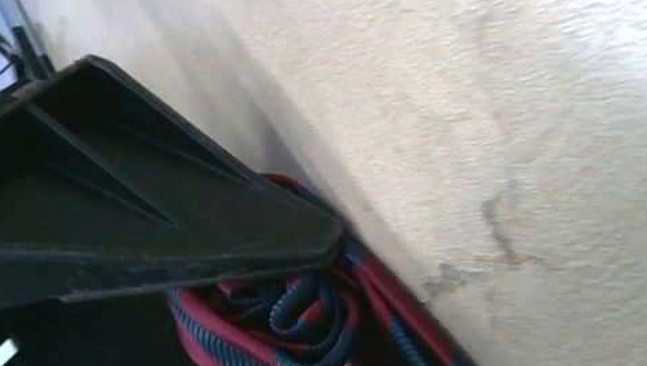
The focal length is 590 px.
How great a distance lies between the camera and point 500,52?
3.64 inches

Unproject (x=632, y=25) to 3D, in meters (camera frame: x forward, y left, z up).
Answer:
(0.074, -0.038, 0.019)

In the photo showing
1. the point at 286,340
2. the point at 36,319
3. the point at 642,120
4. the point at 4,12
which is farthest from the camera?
the point at 4,12

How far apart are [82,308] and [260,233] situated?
72 mm

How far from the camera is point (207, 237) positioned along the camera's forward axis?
0.439ft

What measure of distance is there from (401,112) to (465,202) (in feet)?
0.07

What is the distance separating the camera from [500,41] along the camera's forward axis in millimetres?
92

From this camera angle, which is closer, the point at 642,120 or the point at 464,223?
the point at 642,120

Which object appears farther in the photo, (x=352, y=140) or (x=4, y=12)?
(x=4, y=12)

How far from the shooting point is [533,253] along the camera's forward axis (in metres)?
0.10

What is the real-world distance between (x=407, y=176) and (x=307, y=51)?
1.62 inches

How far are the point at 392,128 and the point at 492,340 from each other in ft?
0.15

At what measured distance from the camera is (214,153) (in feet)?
0.49

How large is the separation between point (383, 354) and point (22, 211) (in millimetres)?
89

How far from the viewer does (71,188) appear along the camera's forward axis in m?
0.14

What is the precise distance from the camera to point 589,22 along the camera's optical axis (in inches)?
3.10

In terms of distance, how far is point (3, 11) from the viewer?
25.45 inches

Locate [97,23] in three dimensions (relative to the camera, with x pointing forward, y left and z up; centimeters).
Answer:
(32.0, 12.0, 8.4)

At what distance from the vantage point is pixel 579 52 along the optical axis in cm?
8.1

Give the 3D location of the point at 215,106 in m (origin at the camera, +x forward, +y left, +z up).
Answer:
(0.204, 0.037, 0.025)

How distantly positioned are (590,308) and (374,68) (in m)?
0.06

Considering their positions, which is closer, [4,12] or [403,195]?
[403,195]

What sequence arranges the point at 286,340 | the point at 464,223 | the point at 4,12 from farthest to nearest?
1. the point at 4,12
2. the point at 286,340
3. the point at 464,223
